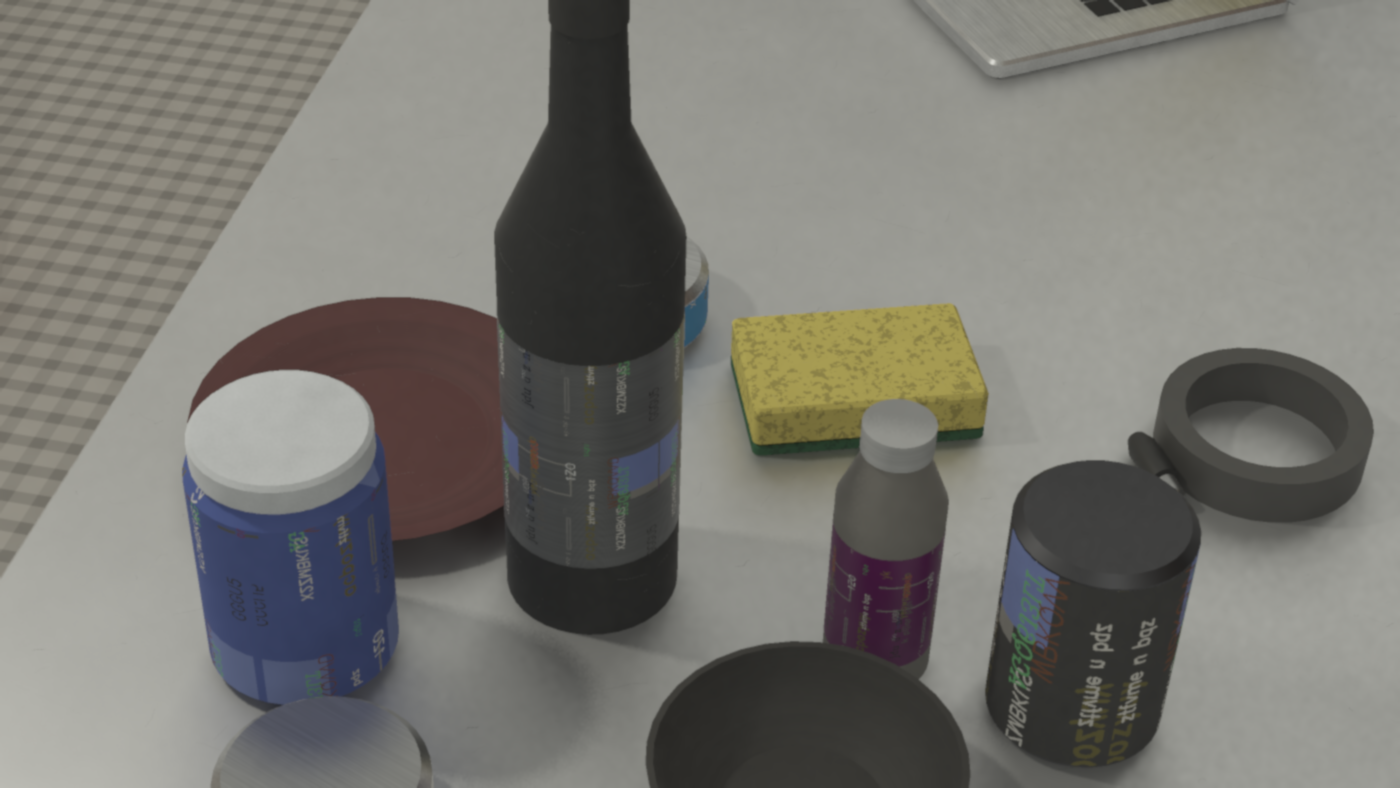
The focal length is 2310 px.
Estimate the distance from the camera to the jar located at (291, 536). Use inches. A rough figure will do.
Roughly 35 inches
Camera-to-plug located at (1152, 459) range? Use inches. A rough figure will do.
Roughly 42 inches
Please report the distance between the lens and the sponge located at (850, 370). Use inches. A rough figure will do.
Roughly 43 inches
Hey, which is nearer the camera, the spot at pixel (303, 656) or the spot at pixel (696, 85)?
The spot at pixel (303, 656)
